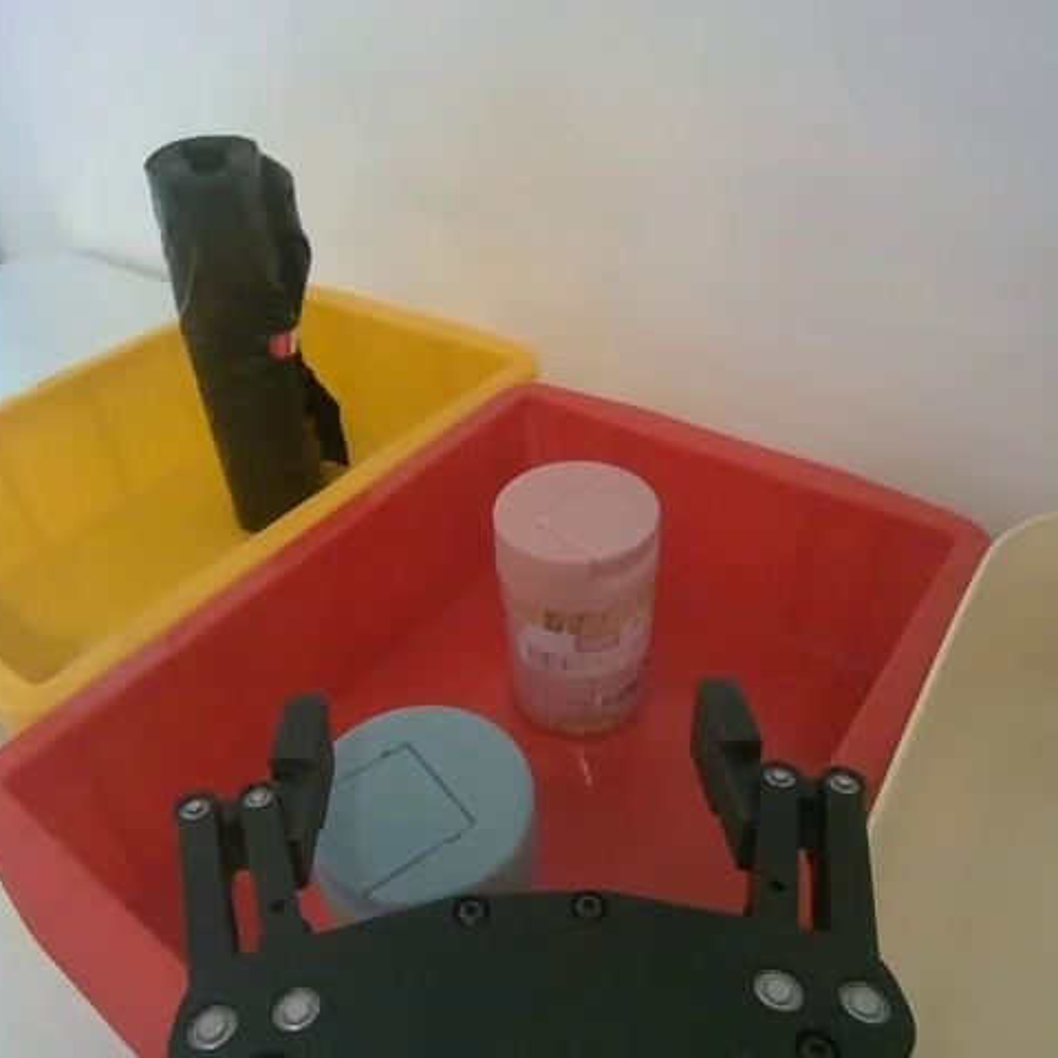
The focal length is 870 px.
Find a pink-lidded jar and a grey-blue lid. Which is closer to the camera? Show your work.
Pink-lidded jar: at (574, 523), depth ≈ 25.1 cm
Grey-blue lid: at (430, 792), depth ≈ 18.3 cm
Depths: 18.3 < 25.1
Closer to the camera: grey-blue lid
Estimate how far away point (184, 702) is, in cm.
24.8
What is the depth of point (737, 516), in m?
0.301
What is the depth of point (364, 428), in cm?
43.7
